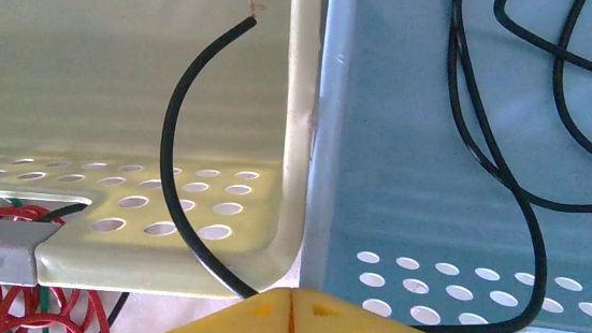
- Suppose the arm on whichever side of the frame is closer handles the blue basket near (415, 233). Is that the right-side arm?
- yes
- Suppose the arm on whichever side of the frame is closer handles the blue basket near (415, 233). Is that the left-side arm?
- no
